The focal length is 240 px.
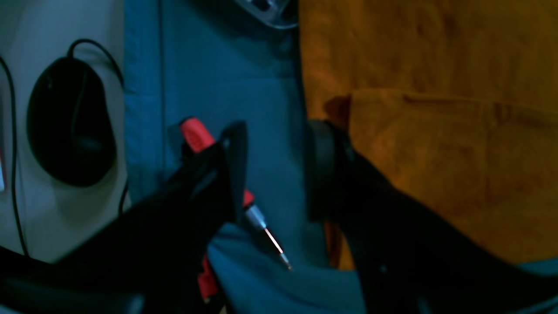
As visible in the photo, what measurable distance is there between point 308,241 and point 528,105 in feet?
0.561

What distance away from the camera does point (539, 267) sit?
15.2 centimetres

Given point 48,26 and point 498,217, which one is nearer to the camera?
point 498,217

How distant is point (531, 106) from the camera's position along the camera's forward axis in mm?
147

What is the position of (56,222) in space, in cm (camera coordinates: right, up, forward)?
(-22.8, -6.3, 23.4)

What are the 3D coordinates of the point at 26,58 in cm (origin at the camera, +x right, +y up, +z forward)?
(-25.3, 10.0, 22.7)

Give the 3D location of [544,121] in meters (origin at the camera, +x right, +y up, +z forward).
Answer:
(0.165, 0.024, 0.146)

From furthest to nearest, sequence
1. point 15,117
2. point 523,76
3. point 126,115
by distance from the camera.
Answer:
1. point 15,117
2. point 126,115
3. point 523,76

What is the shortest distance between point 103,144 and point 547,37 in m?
0.331

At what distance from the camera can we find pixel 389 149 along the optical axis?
0.545ft

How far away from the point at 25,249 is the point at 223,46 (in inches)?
11.76

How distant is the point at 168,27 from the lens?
7.65 inches

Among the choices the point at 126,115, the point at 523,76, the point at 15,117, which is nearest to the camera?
the point at 523,76

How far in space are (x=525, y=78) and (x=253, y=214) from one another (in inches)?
7.94

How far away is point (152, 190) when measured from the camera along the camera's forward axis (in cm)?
19.1

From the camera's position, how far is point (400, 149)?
0.541ft

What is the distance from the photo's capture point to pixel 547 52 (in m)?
0.143

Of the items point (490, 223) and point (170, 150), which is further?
point (170, 150)

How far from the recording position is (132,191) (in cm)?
18.8

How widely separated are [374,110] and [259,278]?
6.17 inches

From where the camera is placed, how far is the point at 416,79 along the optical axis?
160 millimetres

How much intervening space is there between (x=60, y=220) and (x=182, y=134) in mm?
165
